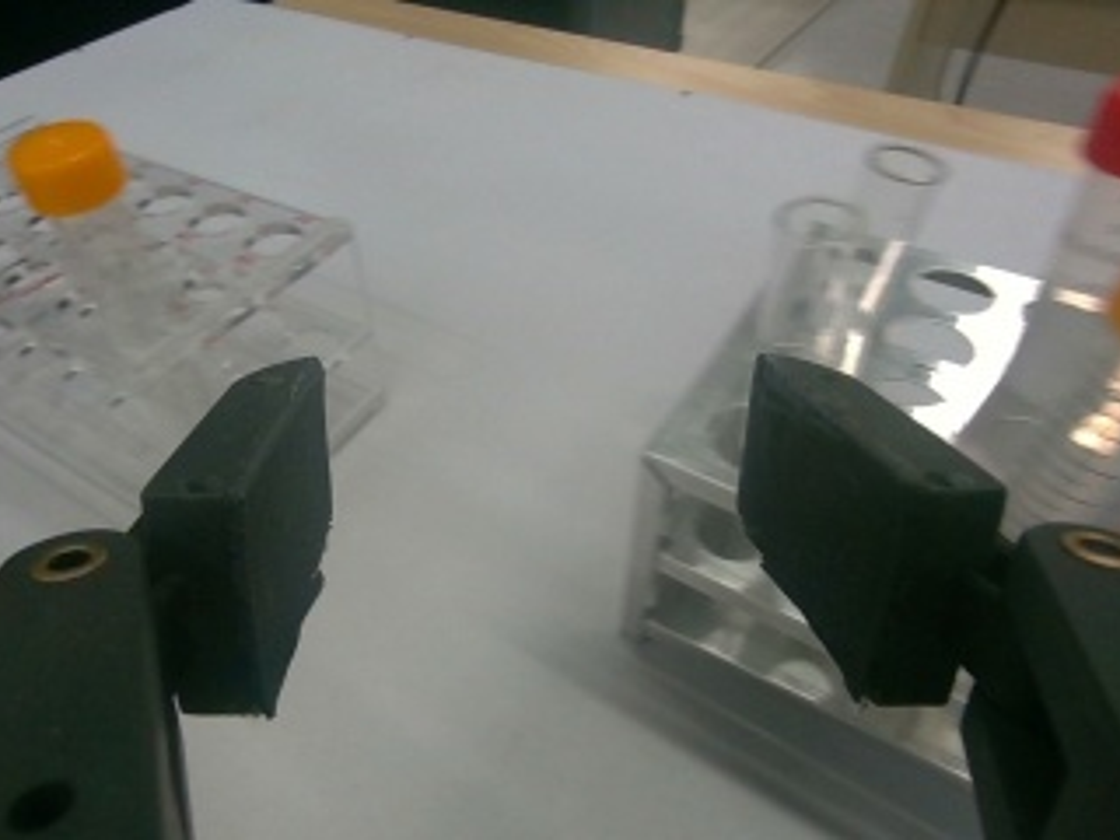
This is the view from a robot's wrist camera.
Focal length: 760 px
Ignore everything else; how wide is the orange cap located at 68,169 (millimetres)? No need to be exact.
20
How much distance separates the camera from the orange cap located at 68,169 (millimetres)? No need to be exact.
151
